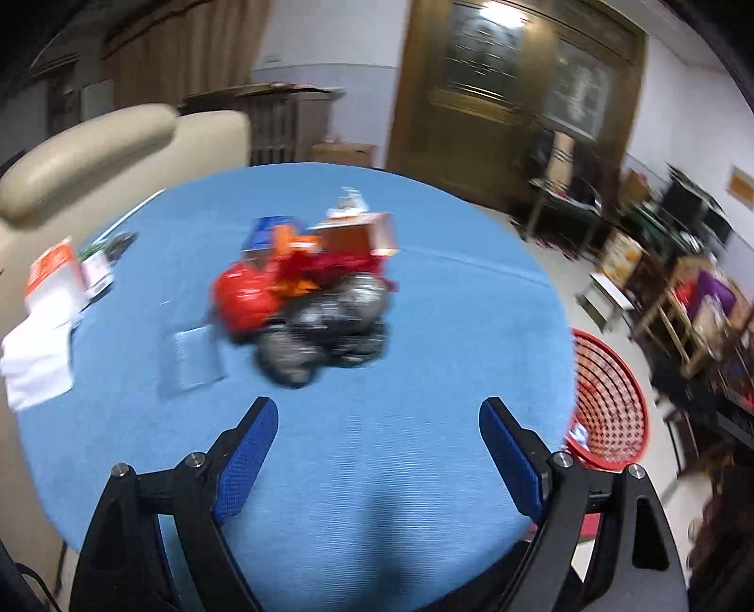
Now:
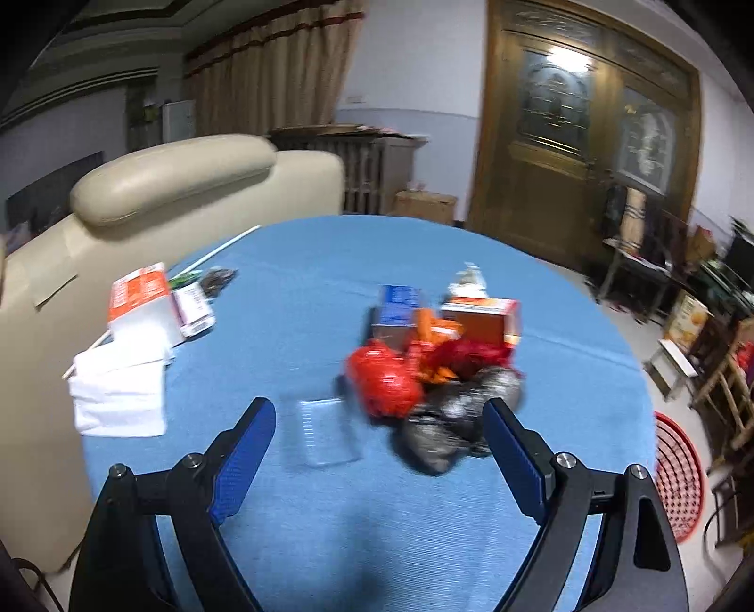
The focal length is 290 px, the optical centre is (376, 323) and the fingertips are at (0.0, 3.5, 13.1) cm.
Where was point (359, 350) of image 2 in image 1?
[224, 273]
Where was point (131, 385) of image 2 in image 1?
[44, 351]
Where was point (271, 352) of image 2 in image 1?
[161, 298]
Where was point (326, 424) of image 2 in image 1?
[197, 349]
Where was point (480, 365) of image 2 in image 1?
[342, 274]
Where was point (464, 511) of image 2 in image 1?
[328, 424]
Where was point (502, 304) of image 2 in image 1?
[370, 216]
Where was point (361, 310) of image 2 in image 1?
[243, 246]
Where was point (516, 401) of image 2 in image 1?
[382, 306]
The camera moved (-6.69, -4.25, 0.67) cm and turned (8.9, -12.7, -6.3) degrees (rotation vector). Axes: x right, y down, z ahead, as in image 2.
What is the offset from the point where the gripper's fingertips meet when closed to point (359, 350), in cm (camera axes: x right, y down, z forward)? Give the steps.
In image 1: (224, 273)
Lens distortion: too large to triangulate
Depth: about 26.0 cm
Right of the camera = (x - centre x) * depth / focal length = (359 - 376) * 26.0 / 290 = -1.5 cm
Down from the camera = (y - centre y) * depth / focal length = (350 - 323) * 26.0 / 290 = 2.4 cm
Offset = (right, down, depth) - fingertips = (-1.5, 2.4, 26.0) - (0.0, 3.5, 13.1) = (-1.5, -1.1, 12.9) cm
Between the fingers? no
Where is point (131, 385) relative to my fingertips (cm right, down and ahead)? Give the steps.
In image 1: (44, 351)
Lens distortion: too large to triangulate
Depth: about 21.1 cm
Right of the camera: about -24.9 cm
Down from the camera: about 6.3 cm
Offset = (right, down, depth) - fingertips = (-24.9, 6.3, 21.1) - (0.0, 3.5, 13.1) = (-24.9, 2.8, 8.0) cm
Between the fingers? no
